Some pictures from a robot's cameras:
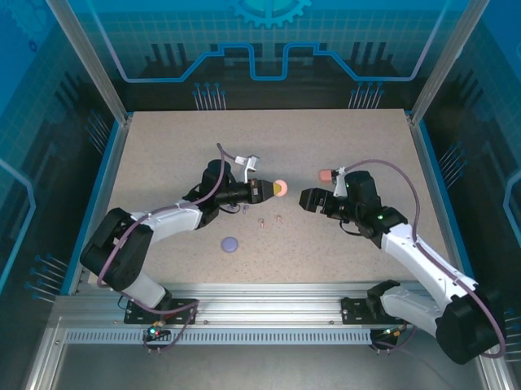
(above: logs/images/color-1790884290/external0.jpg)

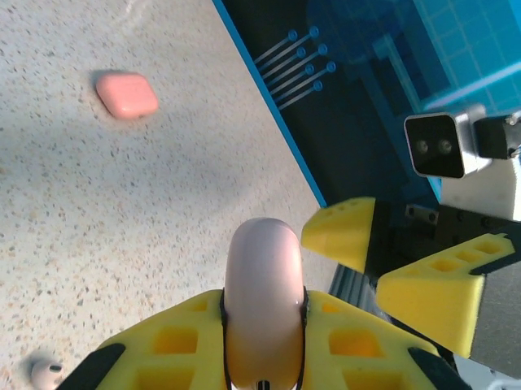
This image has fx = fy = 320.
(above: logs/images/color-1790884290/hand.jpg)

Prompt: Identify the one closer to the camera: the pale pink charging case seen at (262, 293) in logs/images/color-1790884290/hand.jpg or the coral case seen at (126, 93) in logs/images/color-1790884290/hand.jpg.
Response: The pale pink charging case.

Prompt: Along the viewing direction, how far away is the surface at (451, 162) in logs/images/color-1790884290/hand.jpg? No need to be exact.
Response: Approx. 0.19 meters.

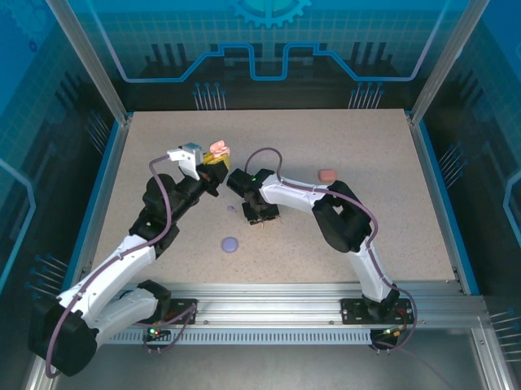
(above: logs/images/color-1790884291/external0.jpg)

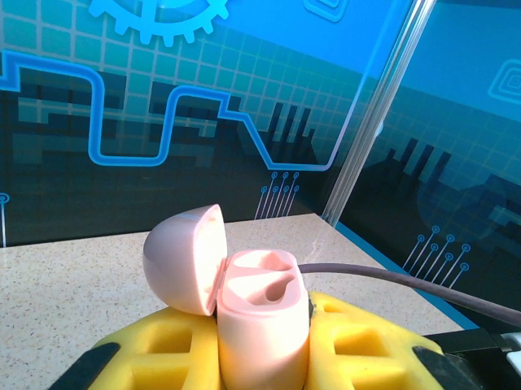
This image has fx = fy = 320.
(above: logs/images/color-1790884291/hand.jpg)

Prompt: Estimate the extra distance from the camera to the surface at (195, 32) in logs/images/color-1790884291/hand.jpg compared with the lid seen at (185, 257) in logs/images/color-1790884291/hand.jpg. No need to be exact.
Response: Approx. 0.45 meters.

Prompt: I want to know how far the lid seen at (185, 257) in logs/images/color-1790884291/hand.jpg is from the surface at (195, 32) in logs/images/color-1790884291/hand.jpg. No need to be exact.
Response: Approx. 0.53 meters.

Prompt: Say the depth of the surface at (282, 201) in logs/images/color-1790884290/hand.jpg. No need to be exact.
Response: Approx. 0.52 meters.

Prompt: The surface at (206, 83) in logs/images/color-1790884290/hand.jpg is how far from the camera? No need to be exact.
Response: Approx. 0.46 meters.

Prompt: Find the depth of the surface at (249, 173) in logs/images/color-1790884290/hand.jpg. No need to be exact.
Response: Approx. 0.47 meters.

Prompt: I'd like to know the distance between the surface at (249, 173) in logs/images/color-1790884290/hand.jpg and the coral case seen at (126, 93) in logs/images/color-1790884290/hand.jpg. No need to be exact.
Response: Approx. 0.21 meters.

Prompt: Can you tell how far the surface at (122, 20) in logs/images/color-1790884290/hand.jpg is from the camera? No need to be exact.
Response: Approx. 0.36 meters.

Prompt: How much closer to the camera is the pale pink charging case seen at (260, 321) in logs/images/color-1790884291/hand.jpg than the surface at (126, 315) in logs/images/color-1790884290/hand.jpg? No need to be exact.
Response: 0.18 meters.

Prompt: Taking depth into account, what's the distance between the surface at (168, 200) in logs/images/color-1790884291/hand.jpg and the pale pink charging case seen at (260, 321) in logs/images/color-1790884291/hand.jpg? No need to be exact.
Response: Approx. 0.60 meters.

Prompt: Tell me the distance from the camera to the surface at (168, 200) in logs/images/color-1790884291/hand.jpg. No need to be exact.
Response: Approx. 0.64 meters.

